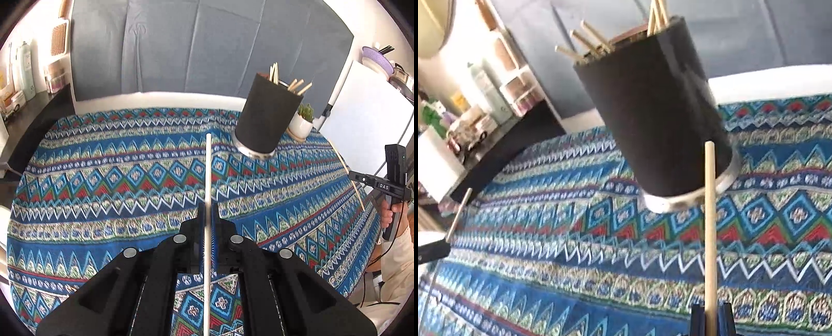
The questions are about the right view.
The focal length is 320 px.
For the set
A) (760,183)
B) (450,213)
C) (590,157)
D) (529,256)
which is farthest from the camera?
(450,213)

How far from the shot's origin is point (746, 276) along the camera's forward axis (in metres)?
0.21

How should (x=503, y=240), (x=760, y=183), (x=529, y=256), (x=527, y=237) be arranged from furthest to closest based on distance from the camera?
(x=503, y=240), (x=527, y=237), (x=529, y=256), (x=760, y=183)

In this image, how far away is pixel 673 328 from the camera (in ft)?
0.68

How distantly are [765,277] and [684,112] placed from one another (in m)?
0.15

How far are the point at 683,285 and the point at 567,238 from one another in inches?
6.77

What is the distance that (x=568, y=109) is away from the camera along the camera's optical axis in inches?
32.05

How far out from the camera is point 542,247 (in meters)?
0.39

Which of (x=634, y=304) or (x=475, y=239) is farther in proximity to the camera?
(x=475, y=239)

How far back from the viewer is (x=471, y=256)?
1.595ft

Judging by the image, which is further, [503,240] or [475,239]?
[475,239]

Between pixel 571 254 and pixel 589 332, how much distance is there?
4.22 inches

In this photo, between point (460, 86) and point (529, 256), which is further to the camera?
point (460, 86)

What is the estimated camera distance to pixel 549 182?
53.5 cm

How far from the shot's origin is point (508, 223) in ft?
1.63

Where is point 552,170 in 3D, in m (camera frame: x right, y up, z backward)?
(-0.132, -0.001, -0.572)

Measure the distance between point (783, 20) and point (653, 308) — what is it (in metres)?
0.43

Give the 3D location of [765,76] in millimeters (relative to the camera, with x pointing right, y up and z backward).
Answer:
(219, 160, -482)

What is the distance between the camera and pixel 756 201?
265mm

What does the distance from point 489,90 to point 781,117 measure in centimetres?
81.4

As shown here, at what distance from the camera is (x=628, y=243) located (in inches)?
12.06

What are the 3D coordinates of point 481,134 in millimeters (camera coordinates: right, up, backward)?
(-425, 114, -881)

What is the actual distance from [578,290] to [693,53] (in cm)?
23.7
